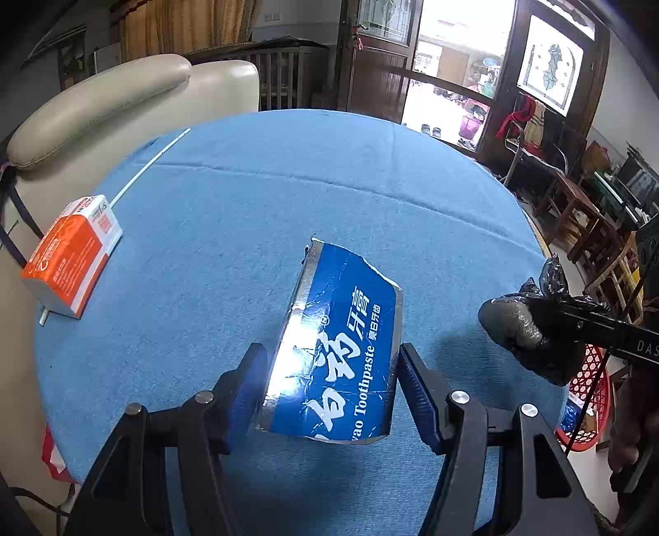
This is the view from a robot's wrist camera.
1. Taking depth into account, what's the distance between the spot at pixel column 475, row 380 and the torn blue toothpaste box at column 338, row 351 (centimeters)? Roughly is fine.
My estimate is 15 centimeters.
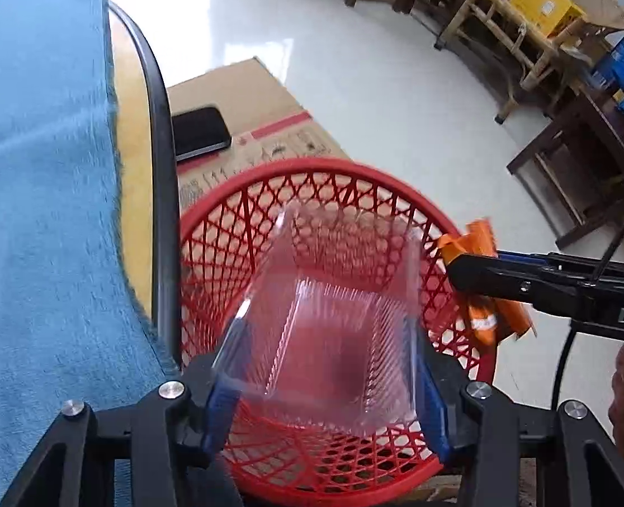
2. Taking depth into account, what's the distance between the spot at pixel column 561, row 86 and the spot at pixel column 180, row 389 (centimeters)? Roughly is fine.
My estimate is 186 centimeters.
